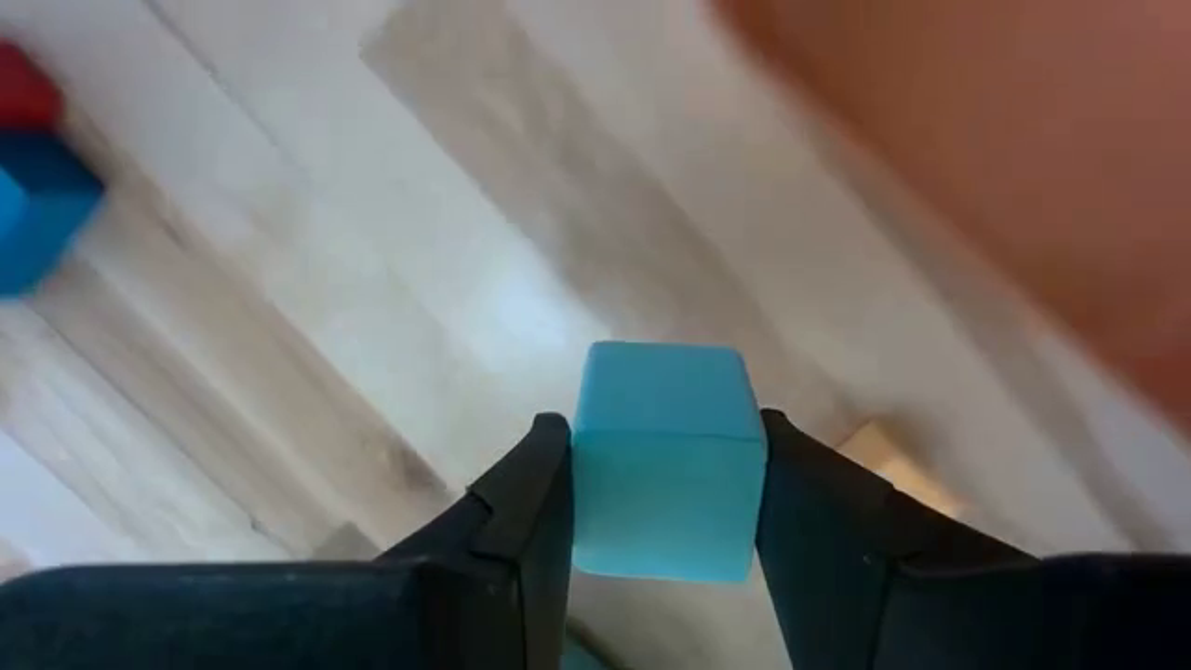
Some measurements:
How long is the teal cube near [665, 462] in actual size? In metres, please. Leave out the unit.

0.040

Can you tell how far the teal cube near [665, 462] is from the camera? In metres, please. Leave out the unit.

0.089

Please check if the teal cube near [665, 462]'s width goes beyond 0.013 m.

yes

